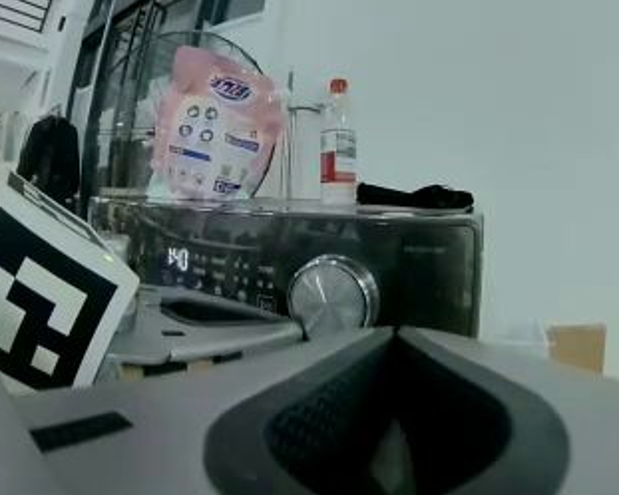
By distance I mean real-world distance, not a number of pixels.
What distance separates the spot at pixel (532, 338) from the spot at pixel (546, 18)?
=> ~101.7cm
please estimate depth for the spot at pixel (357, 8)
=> ~90.7cm
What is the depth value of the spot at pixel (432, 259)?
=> ~19.4cm
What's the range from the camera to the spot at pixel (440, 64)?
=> ~78.6cm
